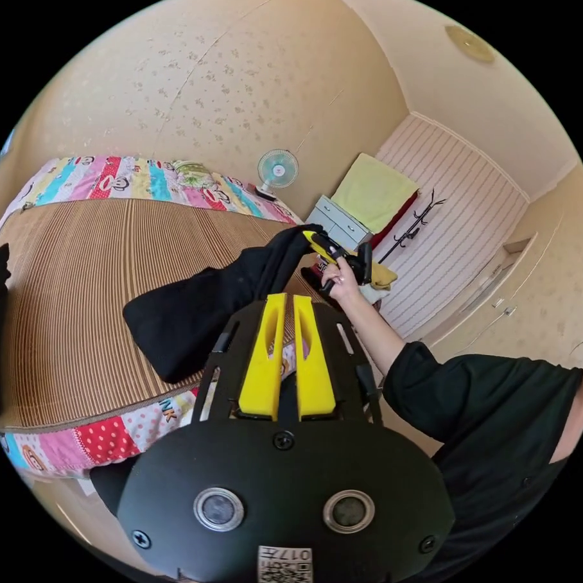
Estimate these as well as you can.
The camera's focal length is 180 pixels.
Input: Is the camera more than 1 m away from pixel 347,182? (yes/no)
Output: Yes.
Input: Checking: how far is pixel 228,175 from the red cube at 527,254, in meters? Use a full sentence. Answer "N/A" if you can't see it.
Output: N/A
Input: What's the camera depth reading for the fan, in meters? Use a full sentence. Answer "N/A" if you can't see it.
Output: Measured from the camera, the fan is 1.251 m away.
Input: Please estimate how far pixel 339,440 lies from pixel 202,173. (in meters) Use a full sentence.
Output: Pixel 339,440 and pixel 202,173 sit about 1.351 m from each other.
